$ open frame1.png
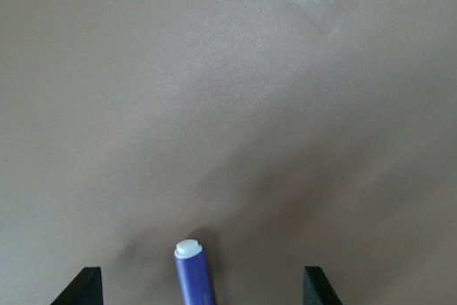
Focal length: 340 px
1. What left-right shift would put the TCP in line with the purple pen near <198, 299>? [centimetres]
left by 0.3
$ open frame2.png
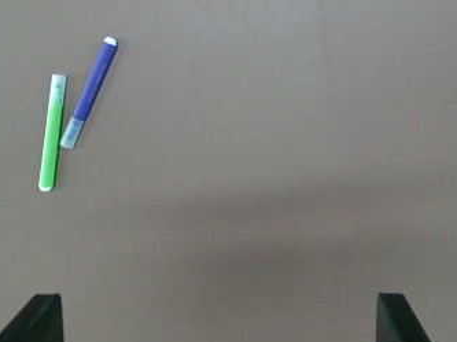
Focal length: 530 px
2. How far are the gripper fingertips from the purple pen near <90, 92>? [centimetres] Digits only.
44.8
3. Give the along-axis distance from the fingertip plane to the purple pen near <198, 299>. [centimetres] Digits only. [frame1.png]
0.6
